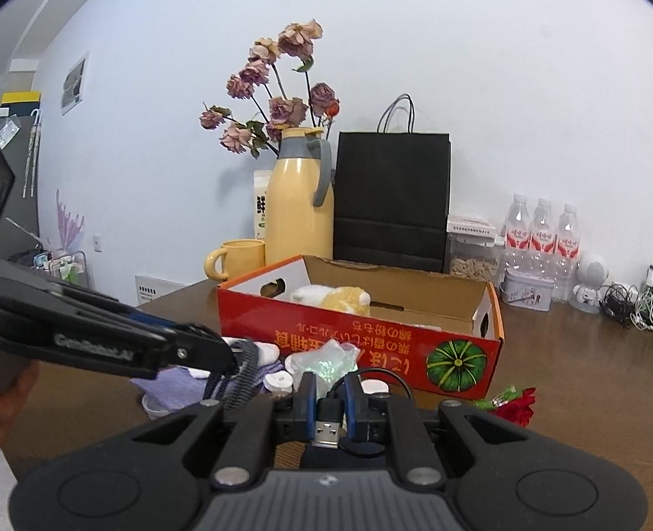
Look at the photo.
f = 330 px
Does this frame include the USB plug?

yes

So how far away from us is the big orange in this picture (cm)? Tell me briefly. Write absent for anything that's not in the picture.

absent

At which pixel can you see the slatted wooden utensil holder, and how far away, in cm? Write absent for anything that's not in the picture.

absent

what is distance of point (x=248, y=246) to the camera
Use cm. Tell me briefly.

The camera is separated from point (x=248, y=246) by 70.7cm.

